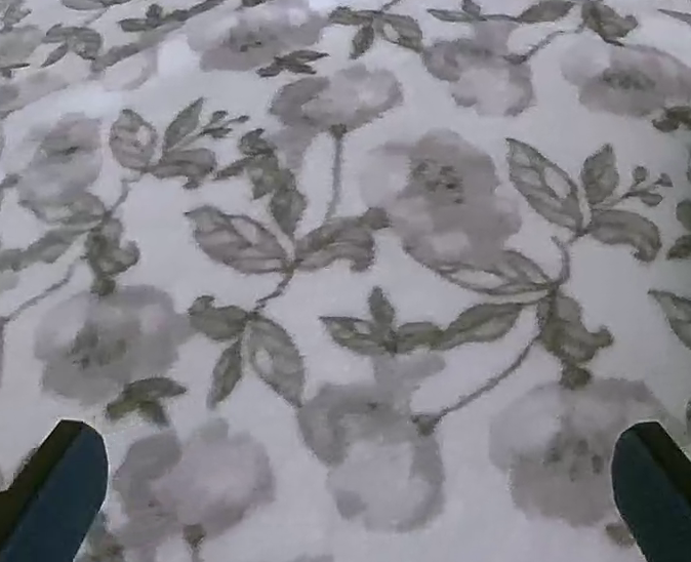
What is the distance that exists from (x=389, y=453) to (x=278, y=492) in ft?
0.14

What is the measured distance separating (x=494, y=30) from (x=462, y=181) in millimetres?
105

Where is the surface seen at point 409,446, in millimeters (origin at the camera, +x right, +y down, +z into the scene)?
(24, 62, 230)

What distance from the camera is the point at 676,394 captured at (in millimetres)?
222

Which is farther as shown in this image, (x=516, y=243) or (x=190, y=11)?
(x=190, y=11)

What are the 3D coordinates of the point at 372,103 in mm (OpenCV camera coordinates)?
(14, -90, 309)

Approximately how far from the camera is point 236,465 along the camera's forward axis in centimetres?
23.5

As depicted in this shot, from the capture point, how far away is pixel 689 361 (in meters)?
0.23

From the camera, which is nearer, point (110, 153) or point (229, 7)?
point (110, 153)

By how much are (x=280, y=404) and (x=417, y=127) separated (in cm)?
14.8

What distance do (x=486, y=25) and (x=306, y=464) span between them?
248mm

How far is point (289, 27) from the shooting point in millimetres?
341

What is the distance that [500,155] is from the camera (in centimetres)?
28.5

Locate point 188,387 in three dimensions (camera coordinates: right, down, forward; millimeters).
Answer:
(-65, 44, 252)

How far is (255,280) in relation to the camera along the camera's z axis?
27.2 cm

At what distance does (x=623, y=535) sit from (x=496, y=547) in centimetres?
4.8

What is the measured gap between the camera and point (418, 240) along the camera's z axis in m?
0.27

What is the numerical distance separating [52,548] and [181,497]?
15.1cm

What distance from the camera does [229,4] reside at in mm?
362

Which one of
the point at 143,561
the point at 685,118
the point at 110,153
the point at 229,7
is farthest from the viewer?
the point at 229,7

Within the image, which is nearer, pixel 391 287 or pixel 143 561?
pixel 143 561

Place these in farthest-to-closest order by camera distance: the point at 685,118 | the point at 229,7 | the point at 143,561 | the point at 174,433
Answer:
the point at 229,7 > the point at 685,118 > the point at 174,433 > the point at 143,561

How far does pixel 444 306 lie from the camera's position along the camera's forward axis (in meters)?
0.25
